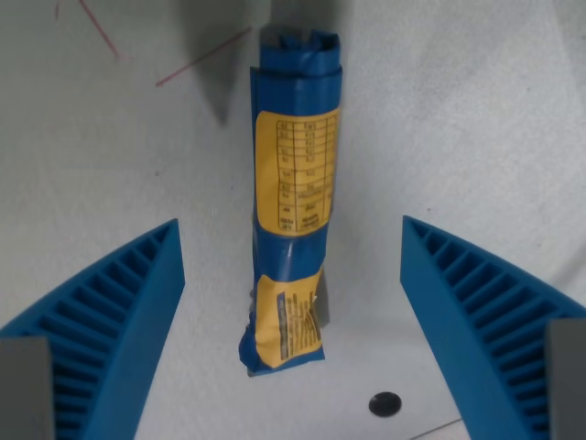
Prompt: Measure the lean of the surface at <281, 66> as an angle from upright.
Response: About 53°.

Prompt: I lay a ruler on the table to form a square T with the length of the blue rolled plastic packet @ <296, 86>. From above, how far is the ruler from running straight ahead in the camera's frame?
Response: About 89°.

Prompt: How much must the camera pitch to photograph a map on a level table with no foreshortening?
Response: About 26°.

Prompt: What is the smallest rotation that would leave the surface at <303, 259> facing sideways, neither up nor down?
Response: About 71°.

